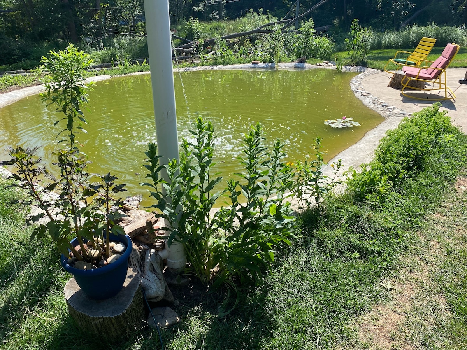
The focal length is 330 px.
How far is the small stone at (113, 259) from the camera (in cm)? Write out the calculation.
Edges: (107, 262), (119, 254)
True size ≈ 9.3 cm
Apparent size = √((119 − 107)² + (262 − 254)²) = 14 px
Depth = focal length × true size / apparent size = 330 × 9.3 / 14 = 219.2 cm
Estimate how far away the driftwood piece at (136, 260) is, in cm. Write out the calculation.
Edges: (132, 240), (141, 276)
True size ≈ 26.2 cm
Apparent size = √((141 − 132)² + (276 − 240)²) = 37 px
Depth = focal length × true size / apparent size = 330 × 26.2 / 37 = 233.7 cm
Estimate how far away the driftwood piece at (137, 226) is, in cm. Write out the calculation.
Edges: (125, 233), (154, 214)
True size ≈ 27.6 cm
Apparent size = √((154 − 125)² + (233 − 214)²) = 35 px
Depth = focal length × true size / apparent size = 330 × 27.6 / 35 = 260.2 cm
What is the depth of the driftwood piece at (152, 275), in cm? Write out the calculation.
Edges: (148, 249), (156, 301)
True size ≈ 36.1 cm
Apparent size = √((156 − 148)² + (301 − 249)²) = 53 px
Depth = focal length × true size / apparent size = 330 × 36.1 / 53 = 224.8 cm
